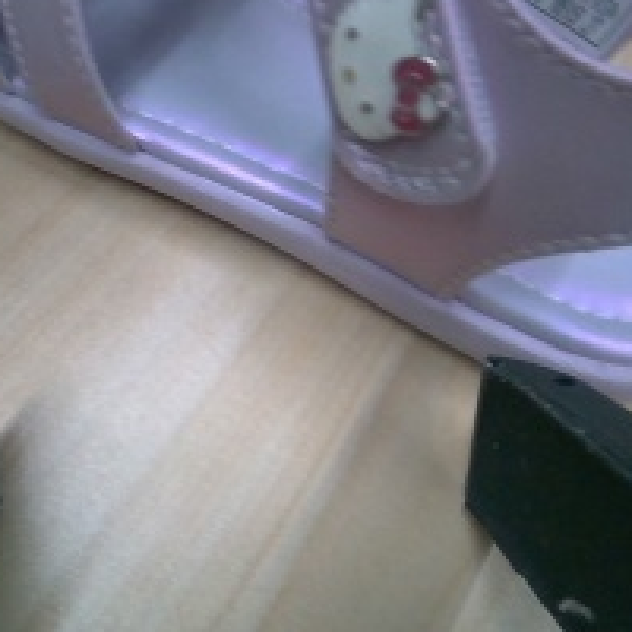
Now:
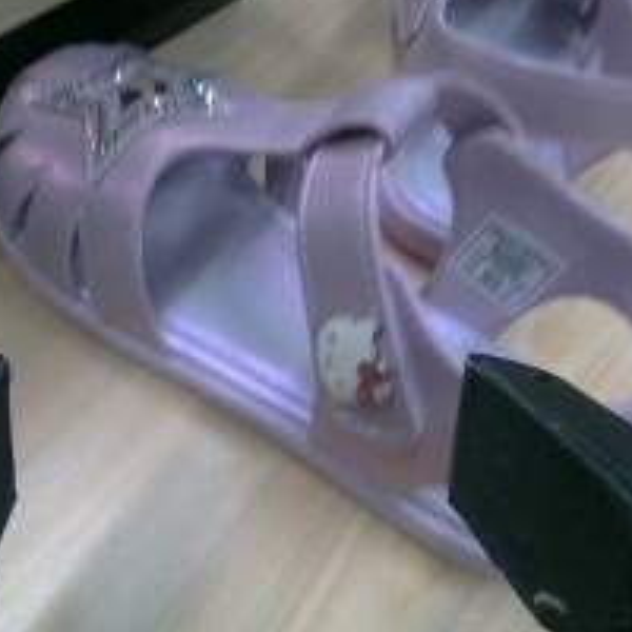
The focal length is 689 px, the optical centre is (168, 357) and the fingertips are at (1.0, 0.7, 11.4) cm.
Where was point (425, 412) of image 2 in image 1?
[498, 134]
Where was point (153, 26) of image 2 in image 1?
out of view
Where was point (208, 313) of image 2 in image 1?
[184, 94]
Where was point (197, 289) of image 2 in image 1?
[168, 66]
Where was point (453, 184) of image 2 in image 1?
out of view
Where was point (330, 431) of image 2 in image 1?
[353, 209]
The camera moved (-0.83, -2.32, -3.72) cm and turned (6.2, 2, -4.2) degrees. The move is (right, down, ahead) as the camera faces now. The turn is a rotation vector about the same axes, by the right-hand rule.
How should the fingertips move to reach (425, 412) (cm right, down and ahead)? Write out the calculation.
Match in image 1: (498, 134)
Lens distortion: small
Without the rotation = (498, 134) rotated by (-6.2, -2, 4.2) degrees = (473, 239)
Disparity in y = 239 − 412 = -173 px
Pixels from centre = 239 − 357 = -118 px
Depth = (focal length × move down − pixels from centre × move ahead) ÷ disparity = (689 × (-2.32) − (-118) × (-3.72)) ÷ (-173) = (-1598.48 − 438.96) ÷ (-173) = -2037.44 ÷ (-173) = 11.8 cm
Right of the camera = (x − centre x) × depth ÷ focal length = (425 − 168) × 11.8 ÷ 689 = 4.4 cm
Down from the camera = (y − centre y) × depth ÷ focal length = (412 − 357) × 11.8 ÷ 689 = 0.9 cm
Offset = (right, down, depth) − fingertips = (4.4, 0.9, 11.8) − (1.0, 0.7, 11.4) = (3.4, 0.2, 0.4) cm
Between the fingers? maybe
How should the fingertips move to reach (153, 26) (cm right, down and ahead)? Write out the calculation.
Match in image 1: out of view, so can't triangulate
Depth ≈ 23.8 cm
Right of the camera = (x − centre x) × depth ÷ focal length = (153 − 168) × 23.8 ÷ 689 = -0.5 cm
Down from the camera = (y − centre y) × depth ÷ focal length = (26 − 357) × 23.8 ÷ 689 = -11.4 cm
Offset = (right, down, depth) − fingertips = (-0.5, -11.4, 23.8) − (1.0, 0.7, 11.4) = (-1.5, -12.1, 12.4) cm
Between the fingers? no
